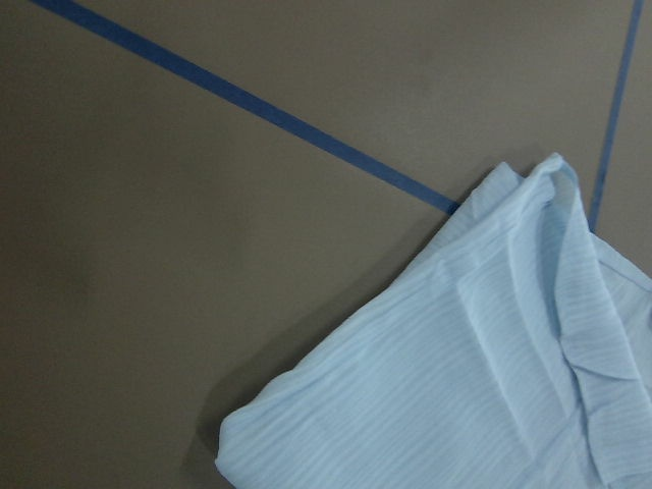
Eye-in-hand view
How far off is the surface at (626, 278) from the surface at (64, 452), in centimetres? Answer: It comes to 38.3 cm.
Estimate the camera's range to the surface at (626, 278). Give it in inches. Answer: Maybe 14.1 in.
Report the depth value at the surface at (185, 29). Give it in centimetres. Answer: Somewhere near 24.9 cm.
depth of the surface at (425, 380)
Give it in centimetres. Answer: It's about 28.2 cm away.
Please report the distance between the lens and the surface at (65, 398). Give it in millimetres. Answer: Roughly 220 mm from the viewpoint.
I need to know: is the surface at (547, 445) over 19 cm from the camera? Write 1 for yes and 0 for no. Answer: 1
